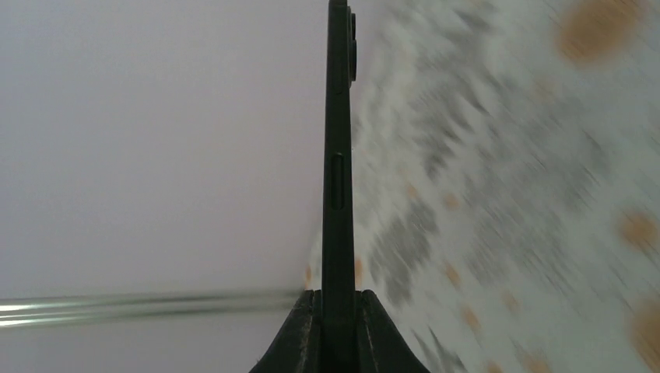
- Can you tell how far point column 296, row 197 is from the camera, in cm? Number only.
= 52.7
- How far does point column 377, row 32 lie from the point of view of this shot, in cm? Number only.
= 42.9
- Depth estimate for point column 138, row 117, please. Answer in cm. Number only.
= 38.9
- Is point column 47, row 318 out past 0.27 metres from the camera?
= Yes
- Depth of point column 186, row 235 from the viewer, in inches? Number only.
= 19.5
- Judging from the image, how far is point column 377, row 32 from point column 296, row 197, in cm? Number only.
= 26.3
